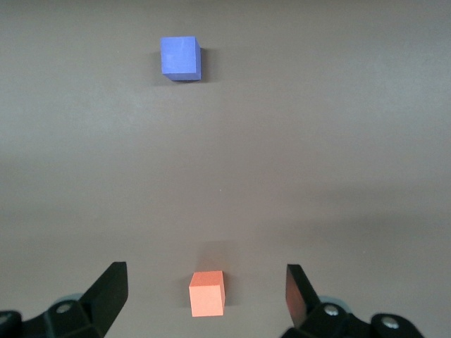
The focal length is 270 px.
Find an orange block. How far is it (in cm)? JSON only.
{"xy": [207, 293], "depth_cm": 51.7}
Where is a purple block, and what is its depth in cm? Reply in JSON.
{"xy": [180, 58], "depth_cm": 46.1}
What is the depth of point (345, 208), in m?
0.54
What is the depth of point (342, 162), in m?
0.53
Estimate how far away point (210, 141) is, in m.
0.54
